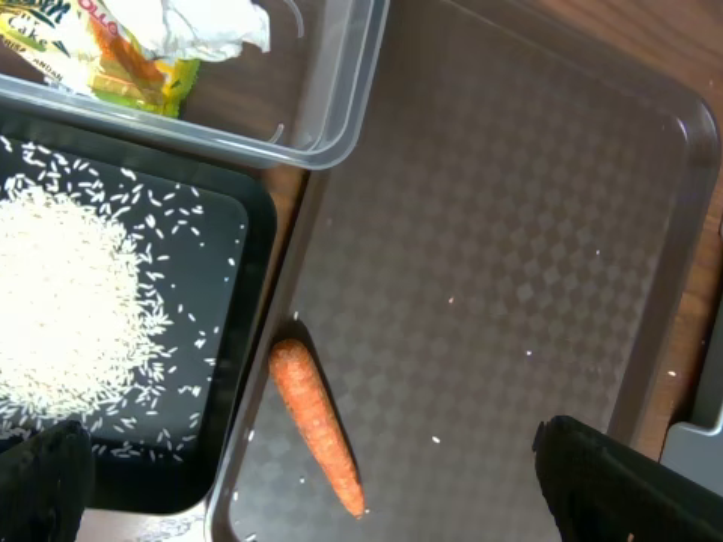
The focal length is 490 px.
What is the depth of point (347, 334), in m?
0.32
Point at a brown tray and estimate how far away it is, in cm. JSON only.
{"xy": [505, 226], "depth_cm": 34.1}
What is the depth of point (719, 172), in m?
0.39
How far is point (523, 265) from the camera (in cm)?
34.7
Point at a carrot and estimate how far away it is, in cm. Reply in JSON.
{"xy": [323, 434], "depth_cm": 30.0}
